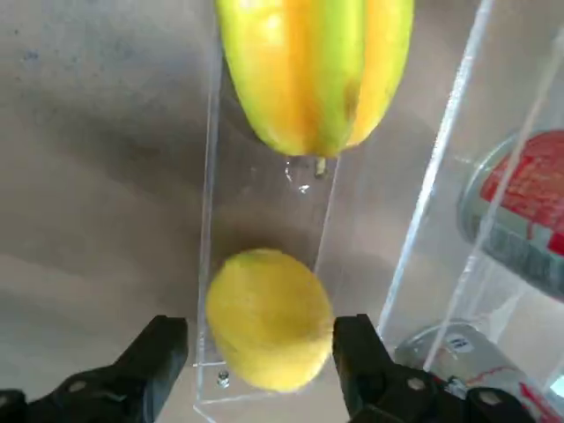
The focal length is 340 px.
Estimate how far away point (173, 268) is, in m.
0.19
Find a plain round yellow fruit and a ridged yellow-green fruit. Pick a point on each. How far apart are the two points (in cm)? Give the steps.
Plain round yellow fruit: at (269, 313), depth ≈ 15.0 cm
Ridged yellow-green fruit: at (315, 65), depth ≈ 11.1 cm
Gap across the image ≈ 9.4 cm
Depth gap = 15.0 - 11.1 = 3.9 cm
Distance = sqrt(gap across the image^2 + depth gap^2) = sqrt(9.4^2 + 3.9^2) = 10.2 cm
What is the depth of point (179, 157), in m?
0.17
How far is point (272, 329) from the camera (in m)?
0.15
